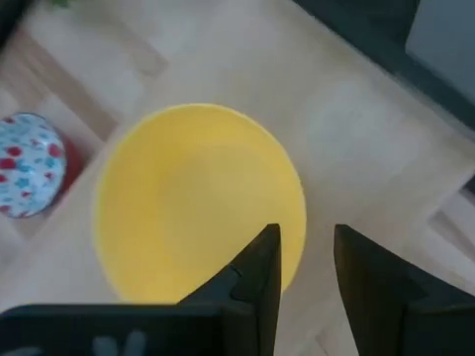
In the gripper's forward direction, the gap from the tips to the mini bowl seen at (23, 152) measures 29cm.
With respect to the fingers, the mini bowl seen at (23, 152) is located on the left.
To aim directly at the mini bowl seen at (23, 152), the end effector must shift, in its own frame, down.
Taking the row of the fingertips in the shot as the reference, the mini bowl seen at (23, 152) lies above it.
